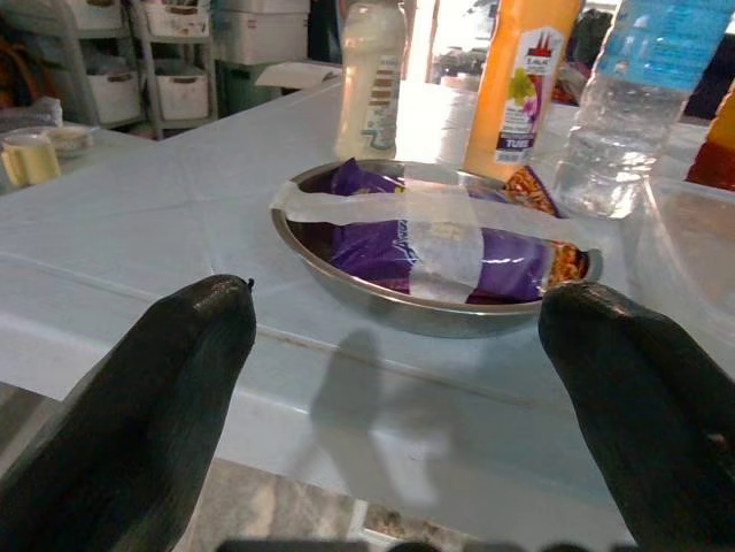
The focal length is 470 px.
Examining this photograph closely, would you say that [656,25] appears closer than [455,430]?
No

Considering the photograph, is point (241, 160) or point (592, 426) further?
point (241, 160)

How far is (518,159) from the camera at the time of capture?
1.181ft

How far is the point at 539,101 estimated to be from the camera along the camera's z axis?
1.123 ft

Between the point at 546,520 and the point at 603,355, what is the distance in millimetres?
99

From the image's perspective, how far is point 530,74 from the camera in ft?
1.083

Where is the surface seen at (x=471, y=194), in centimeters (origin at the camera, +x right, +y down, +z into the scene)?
(5.5, -4.5, 25.9)

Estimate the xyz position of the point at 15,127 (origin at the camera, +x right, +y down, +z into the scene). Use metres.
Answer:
(-0.805, -0.336, 1.039)

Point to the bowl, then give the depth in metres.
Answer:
[431, 315], 0.181 metres

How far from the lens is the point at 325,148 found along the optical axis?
418mm

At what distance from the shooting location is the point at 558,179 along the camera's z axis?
359 millimetres

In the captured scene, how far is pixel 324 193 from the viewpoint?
0.826 feet

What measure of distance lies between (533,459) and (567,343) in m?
0.084

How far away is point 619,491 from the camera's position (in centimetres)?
7.6

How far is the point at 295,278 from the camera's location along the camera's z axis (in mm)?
228

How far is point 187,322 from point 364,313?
0.447 ft

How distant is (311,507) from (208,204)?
699 millimetres

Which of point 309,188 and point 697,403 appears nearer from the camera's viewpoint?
point 697,403
